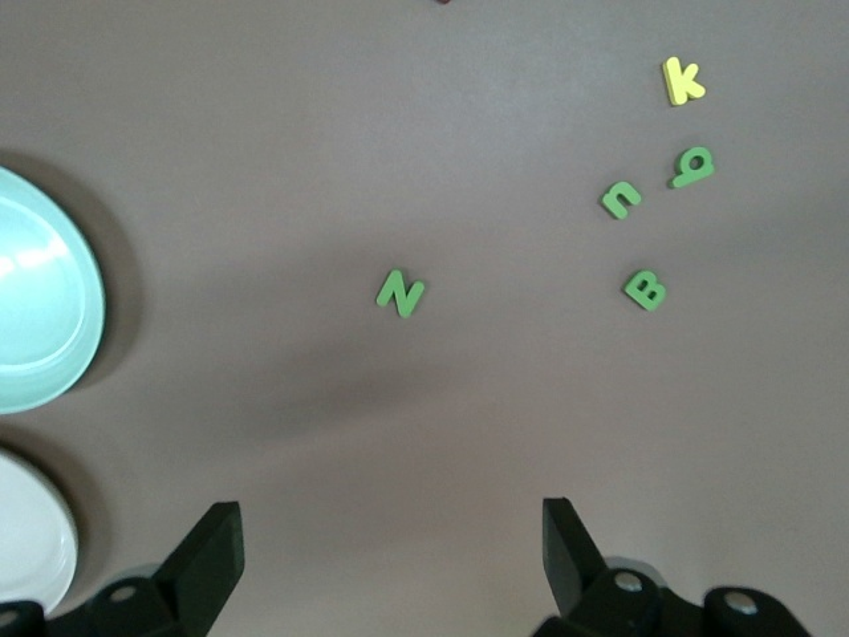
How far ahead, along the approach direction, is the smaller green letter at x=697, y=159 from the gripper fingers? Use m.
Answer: 0.245 m
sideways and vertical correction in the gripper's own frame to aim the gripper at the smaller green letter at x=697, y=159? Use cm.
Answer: right 22.1 cm, then up 15.6 cm
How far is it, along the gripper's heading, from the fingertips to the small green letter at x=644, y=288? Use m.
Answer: 0.257 m
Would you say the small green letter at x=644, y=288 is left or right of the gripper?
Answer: right
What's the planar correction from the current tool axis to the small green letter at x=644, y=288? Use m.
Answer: right 0.189 m, then up 0.056 m
